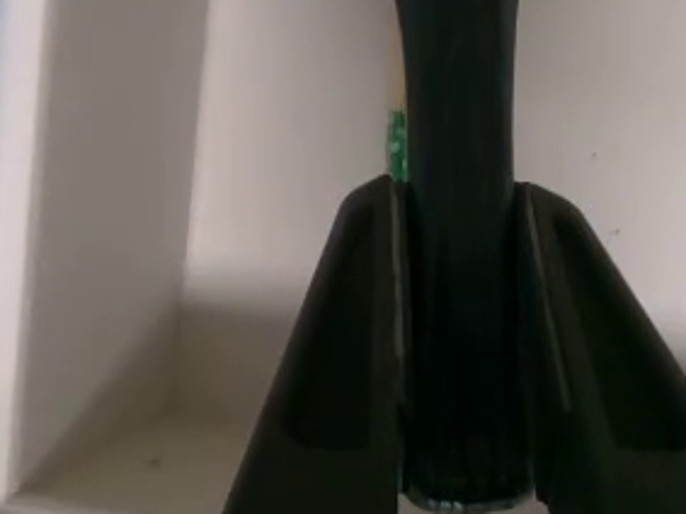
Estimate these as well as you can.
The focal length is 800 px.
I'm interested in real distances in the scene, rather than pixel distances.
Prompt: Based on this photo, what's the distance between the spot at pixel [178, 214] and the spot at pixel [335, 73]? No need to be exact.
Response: 106 mm.

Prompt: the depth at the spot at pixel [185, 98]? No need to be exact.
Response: 392 mm.

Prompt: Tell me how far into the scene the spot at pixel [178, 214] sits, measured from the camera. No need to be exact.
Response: 401 mm.

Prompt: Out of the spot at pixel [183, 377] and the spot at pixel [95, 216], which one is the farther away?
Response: The spot at pixel [183, 377].

